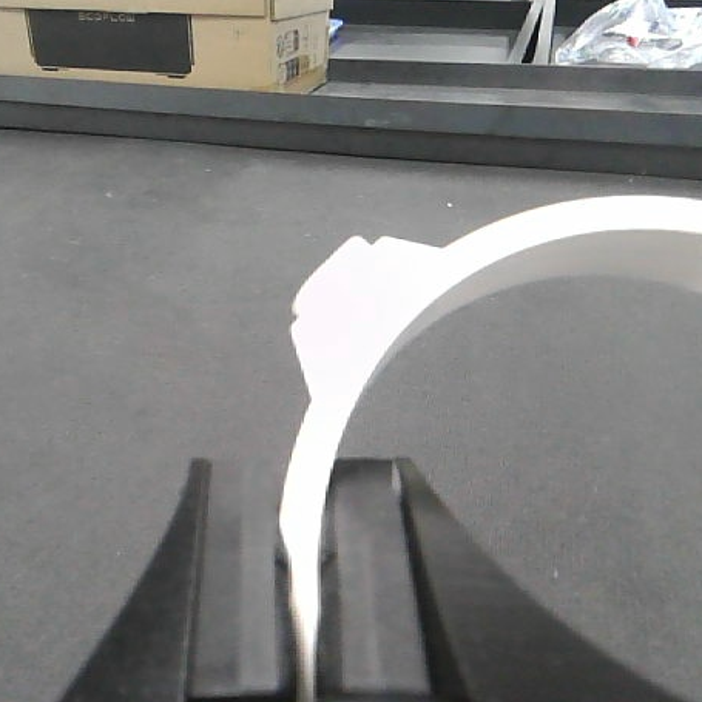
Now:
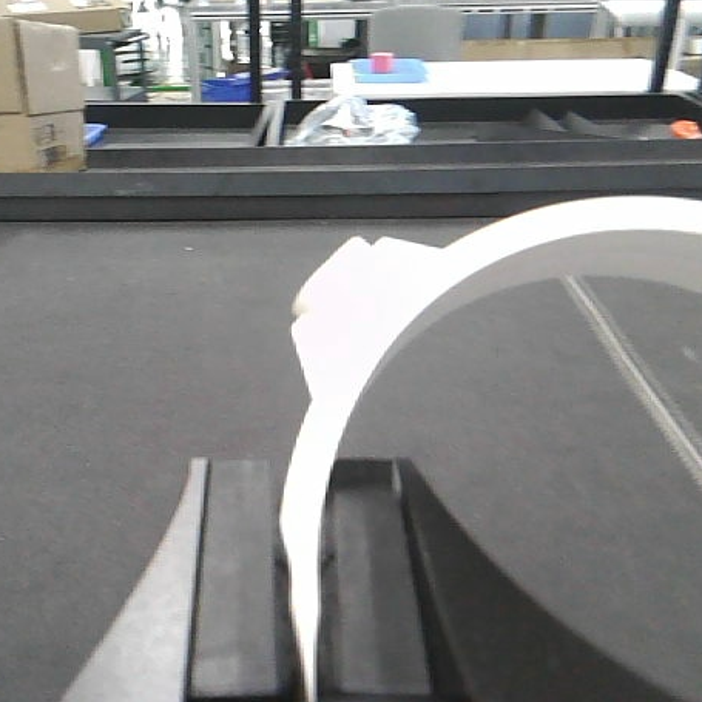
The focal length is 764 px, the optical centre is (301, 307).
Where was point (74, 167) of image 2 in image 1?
[314, 81]
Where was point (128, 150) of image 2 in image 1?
[377, 61]
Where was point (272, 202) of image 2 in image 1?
[560, 148]
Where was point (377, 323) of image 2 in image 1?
moved
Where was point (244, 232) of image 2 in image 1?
[519, 185]
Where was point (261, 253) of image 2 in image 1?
hidden
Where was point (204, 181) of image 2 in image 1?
[475, 115]
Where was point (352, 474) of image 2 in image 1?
on the gripper
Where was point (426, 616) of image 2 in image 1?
on the gripper
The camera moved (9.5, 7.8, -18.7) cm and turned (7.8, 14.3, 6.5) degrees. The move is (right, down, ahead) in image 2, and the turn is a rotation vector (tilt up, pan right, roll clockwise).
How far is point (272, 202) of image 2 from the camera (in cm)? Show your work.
Match in image 1: (560, 148)
Lens distortion: small
With the camera's turn undone = (560, 148) rotated by (-7.8, -14.3, -6.5) degrees = (345, 244)
Disparity in x = 345 − 272 = 73 px
Pixels from centre = 345 − 301 = 44 px
Depth = (focal length × move right − pixels from centre × move ahead) ÷ disparity = (764 × 9.5 − 44 × (-18.7)) ÷ 73 = (7258 − (-822.8)) ÷ 73 = 8080.8 ÷ 73 = 110.7 cm
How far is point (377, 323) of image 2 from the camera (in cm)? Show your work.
Match in image 1: it moved, so can't triangulate
Estimated depth ≈ 14.3 cm
